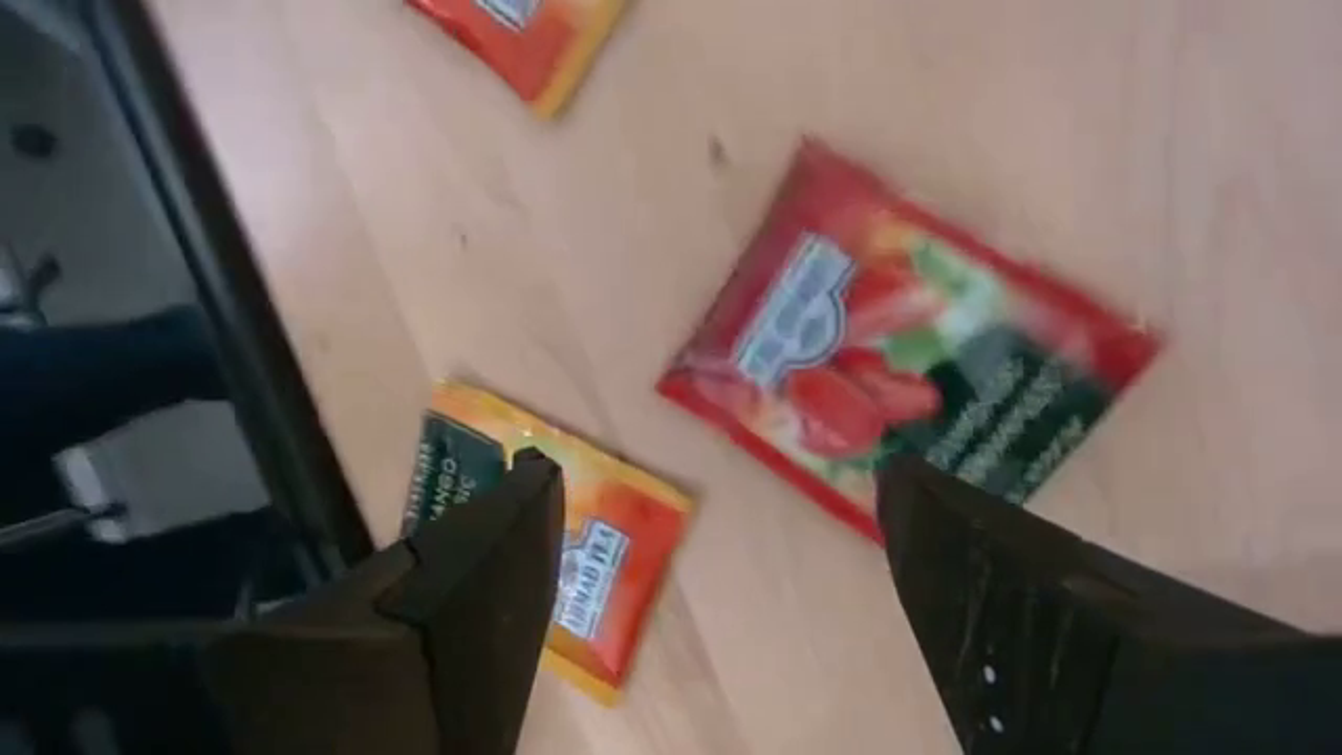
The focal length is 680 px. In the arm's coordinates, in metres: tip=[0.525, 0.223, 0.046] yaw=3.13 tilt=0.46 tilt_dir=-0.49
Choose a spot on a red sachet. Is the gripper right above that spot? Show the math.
Red sachet: at (904, 368)
Where the gripper would land: (797, 430)
Error right in the picture: about 0.022 m
Error up in the picture: about 0.015 m
Picture right, in the arm's axes = (cos(yaw), sin(yaw)) = (cos(3.13), sin(3.13)) = (-1.000, 0.012)
Picture up, in the arm's axes = (-sin(yaw), cos(yaw)) = (-0.012, -1.000)
Move = error right * picture right + error up * picture up = 0.022 * (-1.000, 0.012) + 0.015 * (-0.012, -1.000) = (-0.022, -0.015) m
Target = tip + move = (0.525, 0.223) + (-0.022, -0.015) = (0.503, 0.208) m
Length of the move = sqrt((-0.022)^2 + (-0.015)^2) = 0.027 m
Lined up (within 0.02 m)? 0.027 >= 0.02, so no
